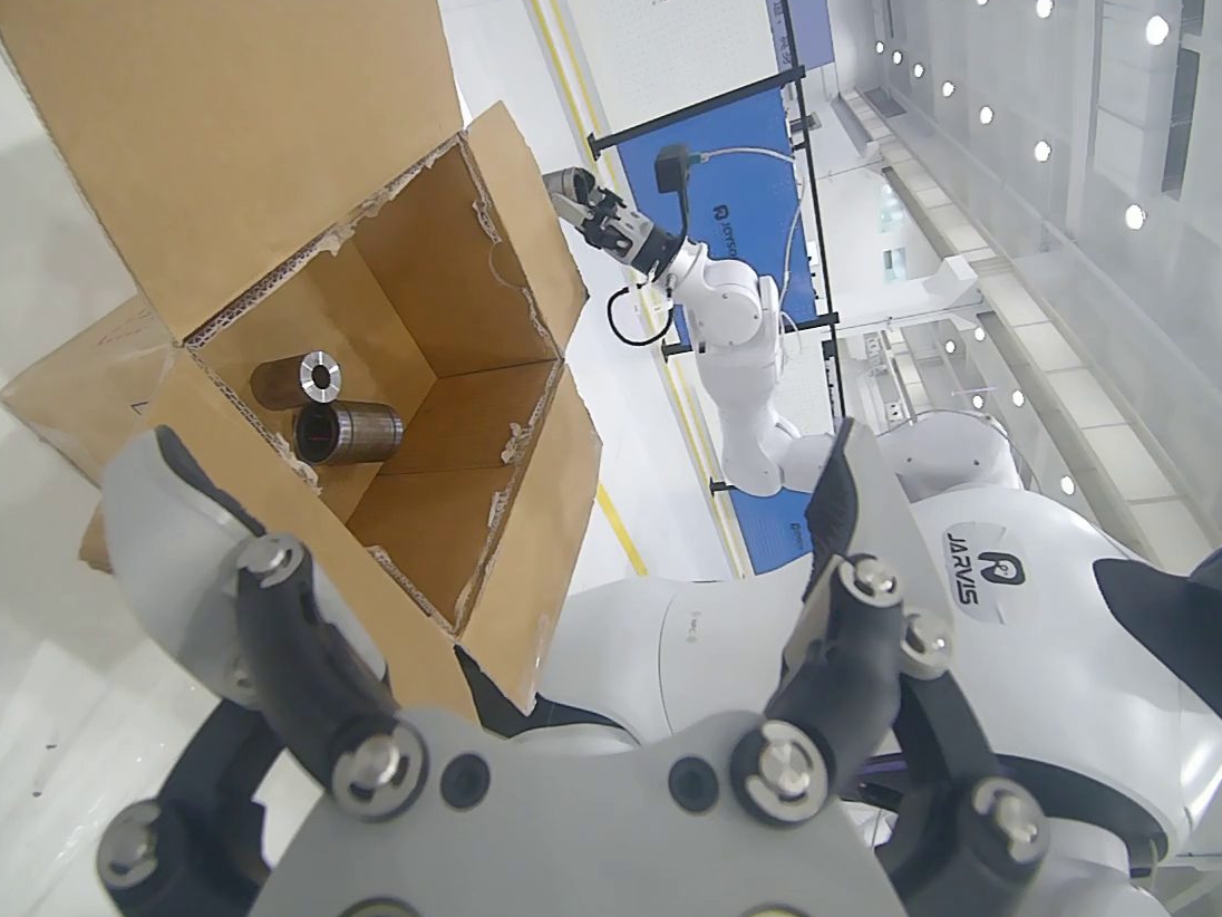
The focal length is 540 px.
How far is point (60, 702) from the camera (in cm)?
28.1
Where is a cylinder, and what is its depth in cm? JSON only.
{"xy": [294, 382], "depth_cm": 38.3}
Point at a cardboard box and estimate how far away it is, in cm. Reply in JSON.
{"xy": [254, 119], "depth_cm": 21.6}
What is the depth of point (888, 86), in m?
6.867
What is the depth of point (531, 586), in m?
0.421
